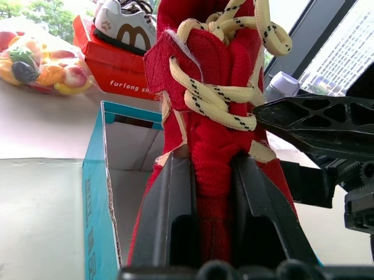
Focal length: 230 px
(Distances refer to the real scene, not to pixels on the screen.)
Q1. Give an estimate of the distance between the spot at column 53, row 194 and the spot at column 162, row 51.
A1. roughly 18.0 cm

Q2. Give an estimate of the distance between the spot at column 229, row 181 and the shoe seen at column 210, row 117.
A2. roughly 2.4 cm

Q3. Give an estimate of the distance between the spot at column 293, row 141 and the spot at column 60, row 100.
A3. roughly 31.4 cm

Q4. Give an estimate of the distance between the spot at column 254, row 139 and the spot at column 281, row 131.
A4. roughly 1.2 cm

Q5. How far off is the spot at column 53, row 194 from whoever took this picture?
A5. 20.8 cm or so.

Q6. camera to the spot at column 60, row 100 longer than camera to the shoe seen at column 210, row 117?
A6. Yes.

